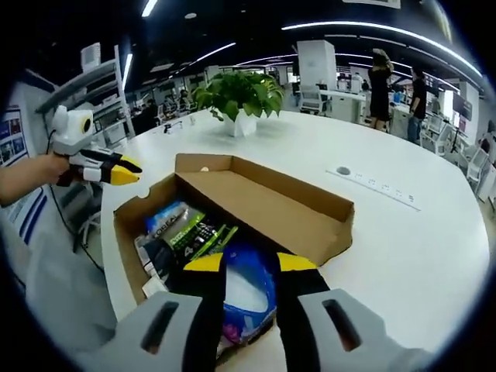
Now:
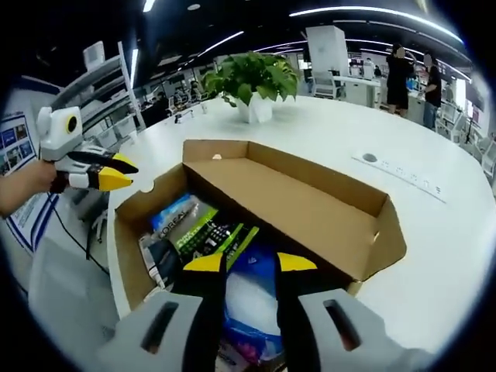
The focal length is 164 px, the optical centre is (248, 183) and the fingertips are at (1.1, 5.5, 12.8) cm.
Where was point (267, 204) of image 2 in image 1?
[245, 209]
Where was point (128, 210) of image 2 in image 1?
[127, 211]
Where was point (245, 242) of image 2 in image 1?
[227, 238]
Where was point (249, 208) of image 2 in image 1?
[233, 212]
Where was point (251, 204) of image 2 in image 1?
[234, 210]
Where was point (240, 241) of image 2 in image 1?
[223, 238]
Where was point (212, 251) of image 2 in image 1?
[200, 246]
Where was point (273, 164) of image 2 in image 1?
[253, 176]
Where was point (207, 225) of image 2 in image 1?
[196, 226]
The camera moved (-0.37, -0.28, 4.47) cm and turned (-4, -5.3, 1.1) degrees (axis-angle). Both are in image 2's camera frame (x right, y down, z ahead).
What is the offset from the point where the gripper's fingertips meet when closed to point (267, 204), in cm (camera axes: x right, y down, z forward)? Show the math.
In image 1: (245, 209)
Lens distortion: small
Without the rotation = (245, 209) rotated by (4, 5.3, -1.1) degrees = (261, 197)
Shift in y = 197 - 204 = -7 px, too small to triangulate
Estimated depth ≈ 17.3 cm
Right of the camera = (x - centre x) × depth / focal length = (267 - 248) × 17.3 / 164 = 2.0 cm
Down from the camera = (y - centre y) × depth / focal length = (204 - 183) × 17.3 / 164 = 2.2 cm
Offset = (right, down, depth) - fingertips = (2.0, 2.2, 17.3) - (1.1, 5.5, 12.8) = (0.9, -3.3, 4.5) cm
Between the fingers? no
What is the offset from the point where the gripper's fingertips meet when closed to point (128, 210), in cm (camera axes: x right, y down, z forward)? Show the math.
In image 1: (127, 211)
Lens distortion: too large to triangulate
Estimated depth ≈ 21.9 cm
Right of the camera ≈ -20.3 cm
Down from the camera ≈ 4.6 cm
Offset = (right, down, depth) - fingertips = (-20.3, 4.6, 21.9) - (1.1, 5.5, 12.8) = (-21.4, -0.9, 9.1) cm
Between the fingers? no
